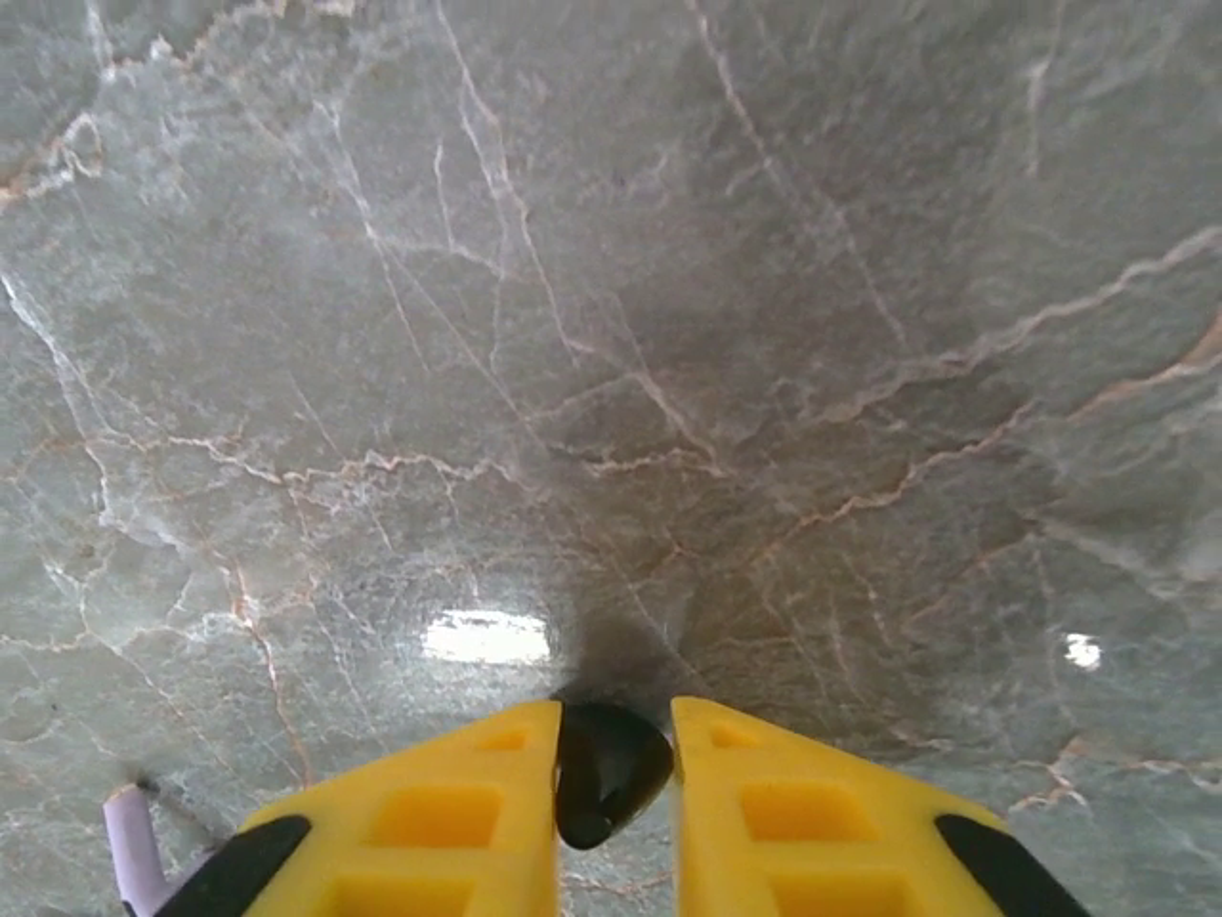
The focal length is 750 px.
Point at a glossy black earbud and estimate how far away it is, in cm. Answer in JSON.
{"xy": [606, 768], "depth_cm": 9.0}
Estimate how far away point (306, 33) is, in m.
0.075
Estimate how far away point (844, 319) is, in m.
0.073
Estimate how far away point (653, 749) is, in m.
0.095
